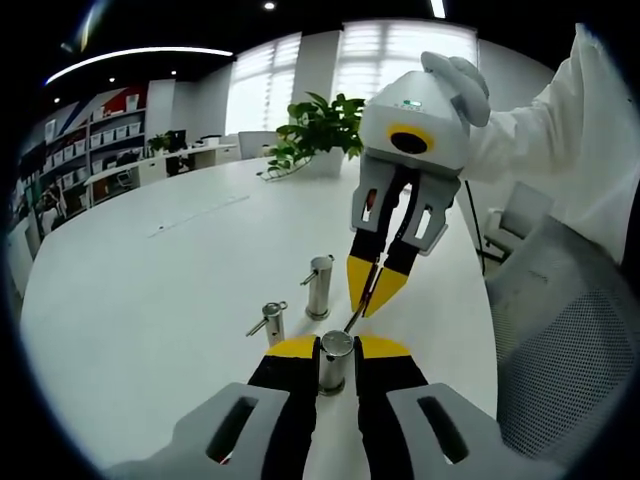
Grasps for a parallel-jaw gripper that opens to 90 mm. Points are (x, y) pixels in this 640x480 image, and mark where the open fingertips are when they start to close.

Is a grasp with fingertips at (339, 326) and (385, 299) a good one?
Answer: No

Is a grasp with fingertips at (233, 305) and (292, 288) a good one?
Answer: No

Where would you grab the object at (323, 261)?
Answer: [[285, 299], [337, 280]]

